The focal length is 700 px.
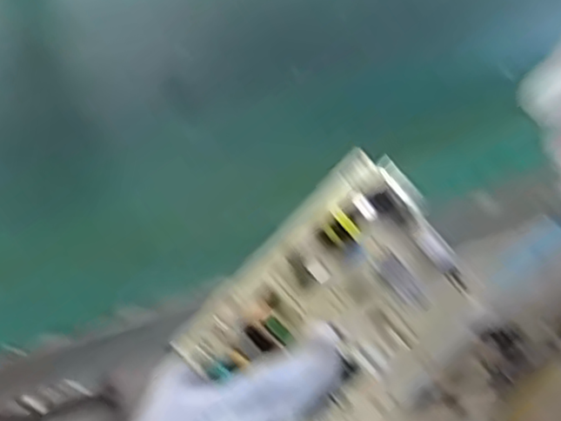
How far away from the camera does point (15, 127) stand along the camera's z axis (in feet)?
2.091

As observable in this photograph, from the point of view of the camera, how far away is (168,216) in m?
0.677

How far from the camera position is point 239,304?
0.327m

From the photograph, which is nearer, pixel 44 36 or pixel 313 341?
pixel 313 341

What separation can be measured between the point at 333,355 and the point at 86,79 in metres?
0.448

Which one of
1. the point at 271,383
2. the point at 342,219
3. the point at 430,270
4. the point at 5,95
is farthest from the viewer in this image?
the point at 5,95

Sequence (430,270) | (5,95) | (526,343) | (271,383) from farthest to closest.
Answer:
(526,343) > (5,95) > (430,270) > (271,383)

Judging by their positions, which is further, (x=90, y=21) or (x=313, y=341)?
(x=90, y=21)

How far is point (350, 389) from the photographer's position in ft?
1.101

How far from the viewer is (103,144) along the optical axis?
665mm

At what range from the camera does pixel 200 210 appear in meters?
0.686

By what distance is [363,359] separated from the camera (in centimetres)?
34.3

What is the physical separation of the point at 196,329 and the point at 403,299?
108mm

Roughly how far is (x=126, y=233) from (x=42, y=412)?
234 millimetres

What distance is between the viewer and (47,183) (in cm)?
64.7

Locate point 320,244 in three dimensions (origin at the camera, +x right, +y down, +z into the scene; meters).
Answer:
(0.020, 0.017, 0.345)

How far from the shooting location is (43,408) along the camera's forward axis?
46.2 cm

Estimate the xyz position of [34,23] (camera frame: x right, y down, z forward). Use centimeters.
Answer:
(-22.9, -17.4, 63.5)

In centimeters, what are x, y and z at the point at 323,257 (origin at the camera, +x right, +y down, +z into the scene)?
(2.1, 2.3, 34.6)

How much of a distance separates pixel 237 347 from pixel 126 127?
0.412 metres

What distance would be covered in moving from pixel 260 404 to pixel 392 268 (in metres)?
0.108

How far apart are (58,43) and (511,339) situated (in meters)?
0.618

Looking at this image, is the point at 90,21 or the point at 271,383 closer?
the point at 271,383
